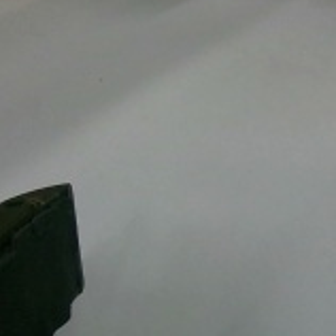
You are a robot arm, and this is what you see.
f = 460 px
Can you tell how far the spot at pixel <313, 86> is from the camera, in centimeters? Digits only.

20.5

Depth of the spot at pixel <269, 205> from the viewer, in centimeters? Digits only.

16.3

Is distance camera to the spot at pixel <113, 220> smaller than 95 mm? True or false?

false

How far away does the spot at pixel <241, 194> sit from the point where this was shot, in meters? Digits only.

0.167

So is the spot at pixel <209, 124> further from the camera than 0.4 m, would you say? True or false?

false

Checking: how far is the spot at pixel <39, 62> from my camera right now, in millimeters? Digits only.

225

